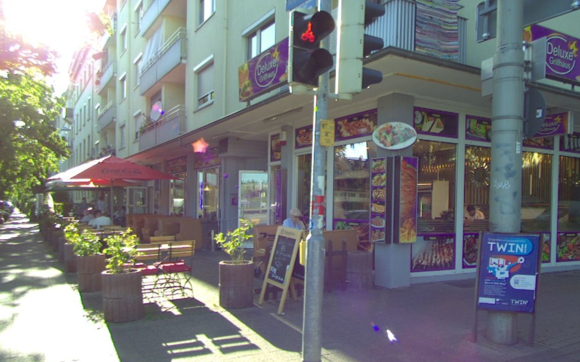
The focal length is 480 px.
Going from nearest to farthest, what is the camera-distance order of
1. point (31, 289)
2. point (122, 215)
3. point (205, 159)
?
point (31, 289) < point (205, 159) < point (122, 215)

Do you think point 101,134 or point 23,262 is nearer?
point 23,262

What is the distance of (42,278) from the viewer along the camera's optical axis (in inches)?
361

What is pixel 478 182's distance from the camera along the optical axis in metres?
53.8

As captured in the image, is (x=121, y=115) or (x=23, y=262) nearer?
(x=23, y=262)

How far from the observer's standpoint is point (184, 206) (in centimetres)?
1788

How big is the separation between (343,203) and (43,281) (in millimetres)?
7015

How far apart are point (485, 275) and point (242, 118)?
655cm

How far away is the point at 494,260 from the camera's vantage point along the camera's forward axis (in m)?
5.48

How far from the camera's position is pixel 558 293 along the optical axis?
780 centimetres

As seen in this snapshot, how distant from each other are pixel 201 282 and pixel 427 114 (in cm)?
498

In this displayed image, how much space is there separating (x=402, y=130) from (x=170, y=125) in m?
12.1

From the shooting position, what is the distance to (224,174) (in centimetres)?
1393

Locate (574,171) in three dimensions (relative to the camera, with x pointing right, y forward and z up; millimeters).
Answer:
(6610, 11437, 188)

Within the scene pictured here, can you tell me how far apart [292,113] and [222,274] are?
15.0ft

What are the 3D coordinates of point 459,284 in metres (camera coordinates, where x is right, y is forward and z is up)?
(2.93, 8.33, -1.73)

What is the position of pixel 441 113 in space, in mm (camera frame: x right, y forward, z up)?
(2735, 8847, 1176)

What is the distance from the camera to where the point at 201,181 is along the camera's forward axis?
55.6 feet

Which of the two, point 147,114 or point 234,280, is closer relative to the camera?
point 234,280

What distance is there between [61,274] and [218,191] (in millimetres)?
6083

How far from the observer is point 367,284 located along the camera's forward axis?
776 centimetres

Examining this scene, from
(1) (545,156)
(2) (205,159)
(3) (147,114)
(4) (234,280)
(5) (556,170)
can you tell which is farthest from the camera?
(3) (147,114)

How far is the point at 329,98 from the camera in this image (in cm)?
394
